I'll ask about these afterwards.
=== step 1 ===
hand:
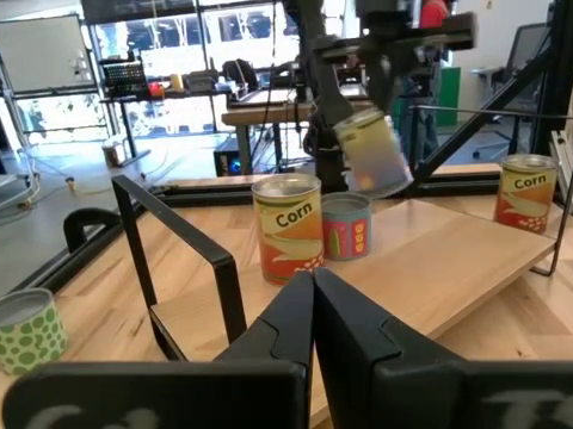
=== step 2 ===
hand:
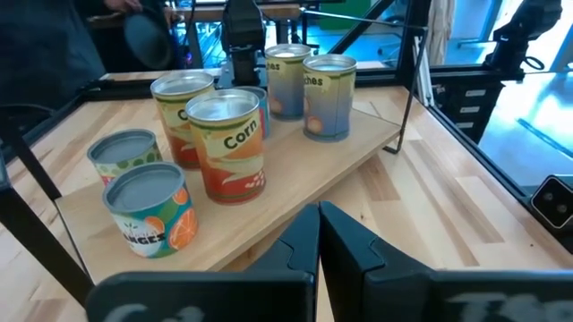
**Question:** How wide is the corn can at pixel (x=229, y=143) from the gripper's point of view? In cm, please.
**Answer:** 6.3

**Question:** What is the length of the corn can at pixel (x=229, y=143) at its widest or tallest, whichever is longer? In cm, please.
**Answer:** 11.4

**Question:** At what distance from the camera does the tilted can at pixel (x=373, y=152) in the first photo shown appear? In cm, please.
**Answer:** 46.5

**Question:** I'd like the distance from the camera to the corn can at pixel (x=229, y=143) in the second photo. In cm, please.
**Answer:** 25.7

